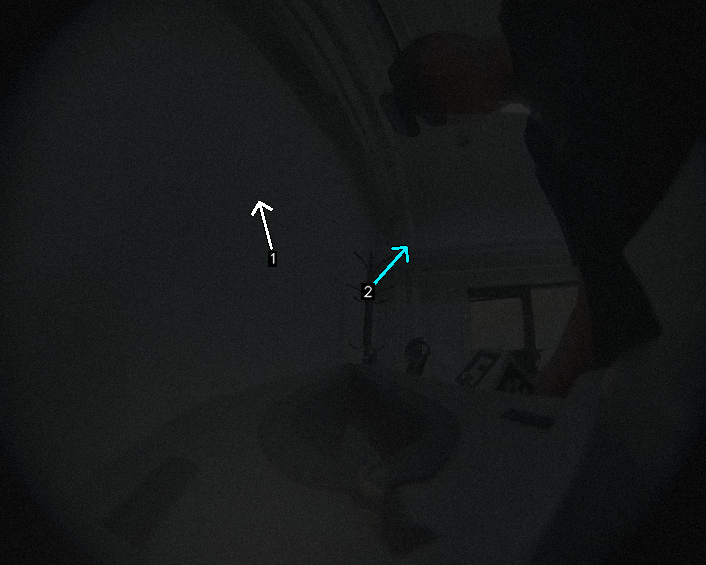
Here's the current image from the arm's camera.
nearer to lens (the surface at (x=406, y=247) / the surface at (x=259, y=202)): The surface at (x=259, y=202).
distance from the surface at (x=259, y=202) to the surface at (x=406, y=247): 148.5 centimetres.
